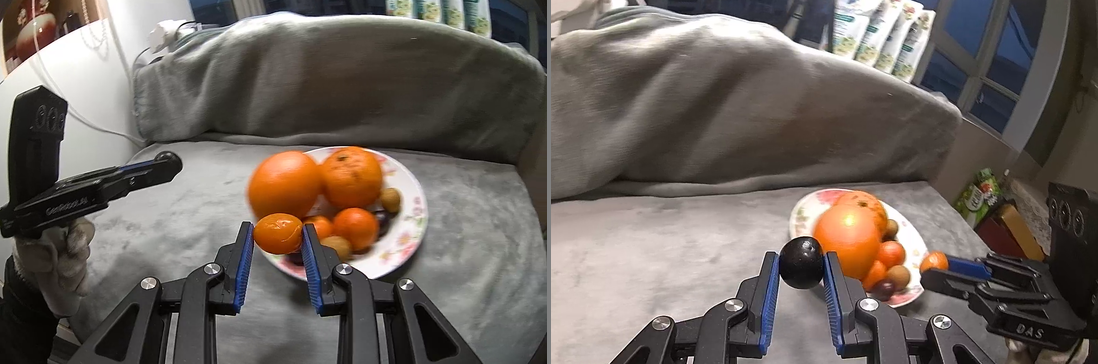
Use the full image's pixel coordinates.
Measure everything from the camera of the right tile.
Input: Before I do anything, I need to know how wide the round black fruit near (x=801, y=262) is. I need it in centimetres.
Output: 2.1 cm
